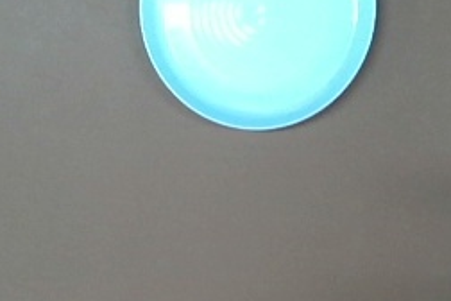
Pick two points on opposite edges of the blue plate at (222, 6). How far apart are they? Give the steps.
Physical size ≈ 18.4 cm
Edges: (140, 6), (374, 6)
Size in pixels = 374 - 140 = 234 px
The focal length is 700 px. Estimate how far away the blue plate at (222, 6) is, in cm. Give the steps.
Distance from the camera = focal length · physical size / size in pixels = 700 · 18.4 / 234 = 55.0 cm
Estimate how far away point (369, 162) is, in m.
0.581
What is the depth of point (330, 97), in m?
0.555
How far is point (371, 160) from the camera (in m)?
0.580
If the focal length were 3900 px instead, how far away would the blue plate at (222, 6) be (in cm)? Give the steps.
Distance from the camera = focal length · physical size / size in pixels = 3900 · 18.4 / 234 = 306.7 cm
